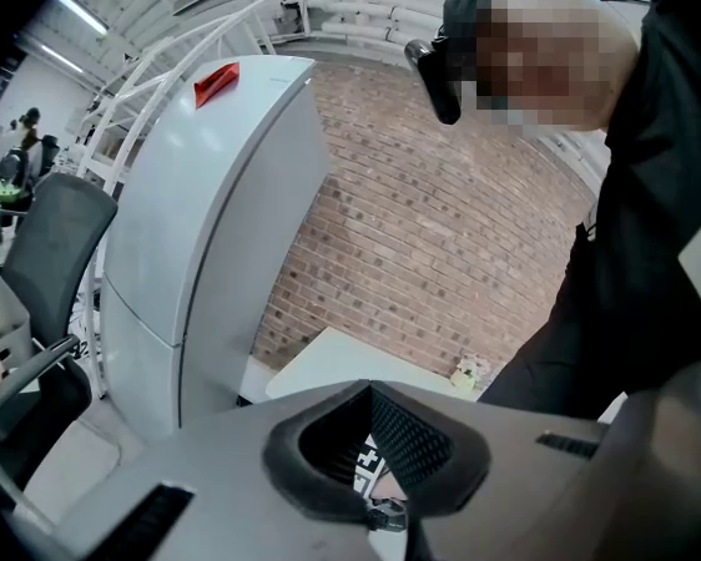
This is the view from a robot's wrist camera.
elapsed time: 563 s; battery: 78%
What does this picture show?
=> It shows a fisheye view of an indoor workspace with a tall grey cabinet, a brick wall, an office chair and a person dressed in dark clothes.
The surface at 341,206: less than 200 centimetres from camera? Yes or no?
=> Yes.
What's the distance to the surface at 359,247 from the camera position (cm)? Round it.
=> Around 94 centimetres.
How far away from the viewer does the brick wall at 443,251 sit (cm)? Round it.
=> Around 89 centimetres.
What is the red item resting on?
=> The light grey refrigerator-like cabinet.
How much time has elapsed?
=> The elapsed time is 563 s.
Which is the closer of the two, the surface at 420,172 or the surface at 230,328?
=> The surface at 230,328.
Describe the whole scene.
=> A wide-angle view shows an indoor workspace with a tall, glossy, light grey cabinet that looks like a refrigerator and a brick wall behind it. A dark office chair stands on the left, and a person in dark clothes with a blurred face is on the right. Part of a grey device with a dark, angular opening fills the bottom of the view.
